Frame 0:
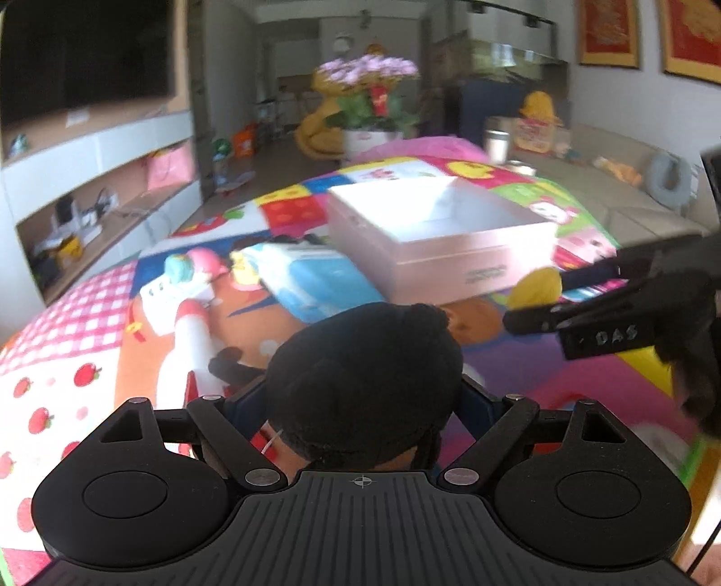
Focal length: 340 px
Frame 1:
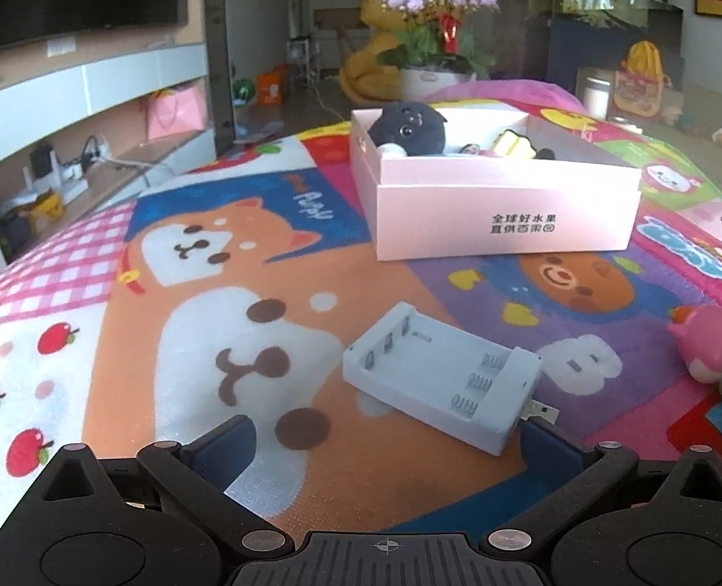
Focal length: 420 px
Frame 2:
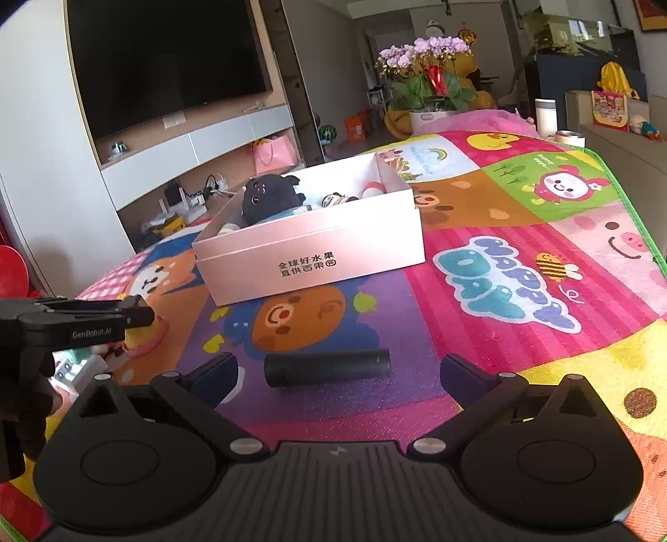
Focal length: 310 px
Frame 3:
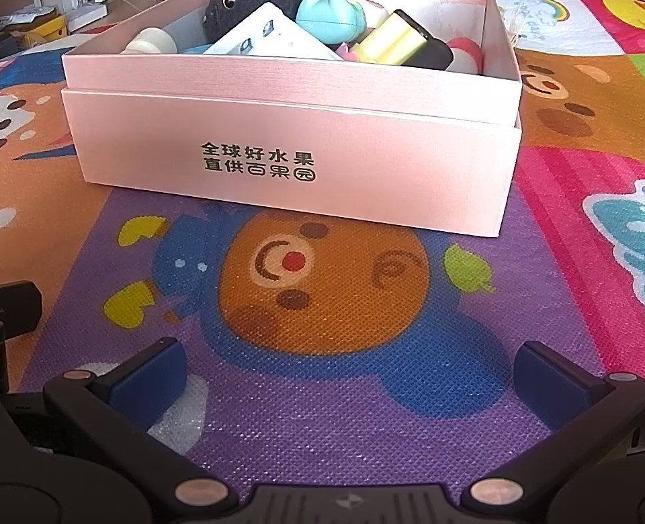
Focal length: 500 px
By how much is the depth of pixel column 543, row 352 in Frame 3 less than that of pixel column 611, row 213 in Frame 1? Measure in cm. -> 14.8 cm
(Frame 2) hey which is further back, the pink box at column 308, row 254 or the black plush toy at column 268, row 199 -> The black plush toy
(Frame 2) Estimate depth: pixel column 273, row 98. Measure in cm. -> Roughly 214.3 cm
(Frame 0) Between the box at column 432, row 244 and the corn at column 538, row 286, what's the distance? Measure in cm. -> Roughly 9.7 cm
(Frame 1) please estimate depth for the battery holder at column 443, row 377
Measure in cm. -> Roughly 16.6 cm
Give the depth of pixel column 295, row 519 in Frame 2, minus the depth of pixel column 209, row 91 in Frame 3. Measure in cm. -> -14.6 cm
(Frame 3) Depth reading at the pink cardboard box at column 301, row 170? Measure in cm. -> Roughly 19.5 cm
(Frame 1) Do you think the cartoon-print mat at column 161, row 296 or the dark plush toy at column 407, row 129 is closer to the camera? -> The cartoon-print mat
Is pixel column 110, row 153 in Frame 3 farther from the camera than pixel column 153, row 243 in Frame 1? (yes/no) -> No
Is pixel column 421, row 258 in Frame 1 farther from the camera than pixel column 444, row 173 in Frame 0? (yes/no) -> No
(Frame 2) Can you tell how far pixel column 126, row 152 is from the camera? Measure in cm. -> Roughly 111.5 cm
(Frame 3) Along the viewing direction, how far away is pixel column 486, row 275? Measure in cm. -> Roughly 18.2 cm
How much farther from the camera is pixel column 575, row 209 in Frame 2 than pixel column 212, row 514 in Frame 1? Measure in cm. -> 24.2 cm
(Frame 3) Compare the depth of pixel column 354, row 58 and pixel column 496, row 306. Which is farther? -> Pixel column 354, row 58
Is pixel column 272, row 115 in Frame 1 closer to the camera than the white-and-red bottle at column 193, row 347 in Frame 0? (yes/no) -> No
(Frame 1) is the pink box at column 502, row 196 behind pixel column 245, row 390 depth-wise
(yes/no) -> Yes
